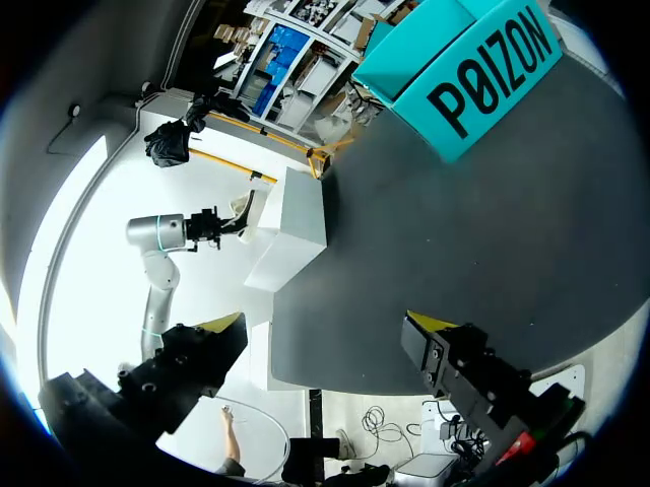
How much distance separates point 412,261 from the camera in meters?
0.333

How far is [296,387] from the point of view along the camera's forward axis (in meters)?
1.130

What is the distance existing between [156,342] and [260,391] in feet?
4.052

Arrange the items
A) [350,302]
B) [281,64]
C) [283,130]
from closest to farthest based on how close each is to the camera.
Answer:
1. [350,302]
2. [281,64]
3. [283,130]

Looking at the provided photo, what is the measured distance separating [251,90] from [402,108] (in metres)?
2.812

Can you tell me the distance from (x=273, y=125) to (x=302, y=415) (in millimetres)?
3034

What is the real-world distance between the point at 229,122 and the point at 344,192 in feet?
6.819

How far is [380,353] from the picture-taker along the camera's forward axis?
1.069 ft

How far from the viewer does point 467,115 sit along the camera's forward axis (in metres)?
0.223

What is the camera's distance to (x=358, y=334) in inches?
15.29

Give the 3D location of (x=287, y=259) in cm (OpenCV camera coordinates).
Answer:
(-11.2, 5.2, 62.8)

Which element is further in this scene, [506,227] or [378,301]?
[378,301]

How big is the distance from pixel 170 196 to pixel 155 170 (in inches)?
13.48

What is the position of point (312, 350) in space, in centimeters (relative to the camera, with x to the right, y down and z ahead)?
(-3.5, 28.3, 50.5)

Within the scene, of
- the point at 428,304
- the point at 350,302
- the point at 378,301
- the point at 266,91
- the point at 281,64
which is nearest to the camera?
the point at 428,304

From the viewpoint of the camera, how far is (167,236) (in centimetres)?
46.0

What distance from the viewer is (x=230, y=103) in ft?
5.469

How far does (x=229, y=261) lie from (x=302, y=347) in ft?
4.200

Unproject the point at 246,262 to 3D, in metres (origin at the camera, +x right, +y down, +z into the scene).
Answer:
(-0.660, 0.170, 1.687)

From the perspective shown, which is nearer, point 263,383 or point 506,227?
point 506,227

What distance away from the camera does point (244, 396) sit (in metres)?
1.220

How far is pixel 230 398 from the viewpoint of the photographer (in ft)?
3.790

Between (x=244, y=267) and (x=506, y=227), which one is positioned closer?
(x=506, y=227)
